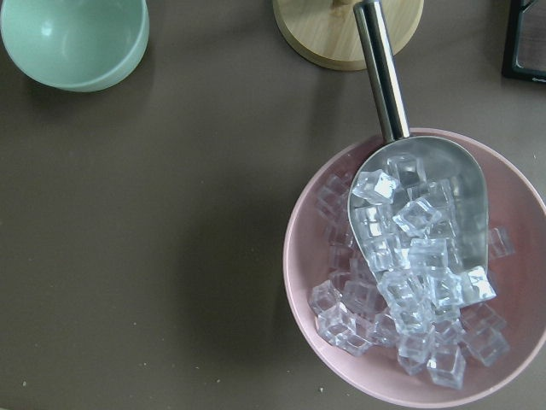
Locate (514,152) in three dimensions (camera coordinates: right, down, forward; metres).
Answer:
(0.233, -0.050, 0.383)

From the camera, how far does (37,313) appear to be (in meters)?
0.39

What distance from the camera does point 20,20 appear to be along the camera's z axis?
370 millimetres

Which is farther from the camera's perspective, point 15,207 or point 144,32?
point 15,207

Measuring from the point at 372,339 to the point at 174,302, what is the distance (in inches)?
7.43

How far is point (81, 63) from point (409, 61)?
0.33m

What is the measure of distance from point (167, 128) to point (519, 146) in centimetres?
34.8

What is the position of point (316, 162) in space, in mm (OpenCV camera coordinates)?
(42, -41, 390)

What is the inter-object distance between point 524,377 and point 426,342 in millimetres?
149

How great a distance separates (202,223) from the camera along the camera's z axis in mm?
390

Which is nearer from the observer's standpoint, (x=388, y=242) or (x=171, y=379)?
(x=388, y=242)

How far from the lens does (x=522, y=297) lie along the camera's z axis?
30.6 centimetres

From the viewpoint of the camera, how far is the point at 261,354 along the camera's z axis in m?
0.38

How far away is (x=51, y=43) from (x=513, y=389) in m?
0.56

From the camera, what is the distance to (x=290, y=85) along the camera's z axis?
39.8 cm

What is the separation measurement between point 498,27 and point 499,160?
0.619ft

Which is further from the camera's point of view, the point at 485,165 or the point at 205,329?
the point at 205,329

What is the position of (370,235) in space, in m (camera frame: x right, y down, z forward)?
(0.071, 0.023, 0.290)

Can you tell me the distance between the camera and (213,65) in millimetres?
403

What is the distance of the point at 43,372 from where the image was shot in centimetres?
38.4

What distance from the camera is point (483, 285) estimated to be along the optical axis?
0.28 meters

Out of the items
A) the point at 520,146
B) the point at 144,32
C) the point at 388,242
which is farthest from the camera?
the point at 520,146

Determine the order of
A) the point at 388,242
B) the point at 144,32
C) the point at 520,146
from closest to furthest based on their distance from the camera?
the point at 388,242 < the point at 144,32 < the point at 520,146
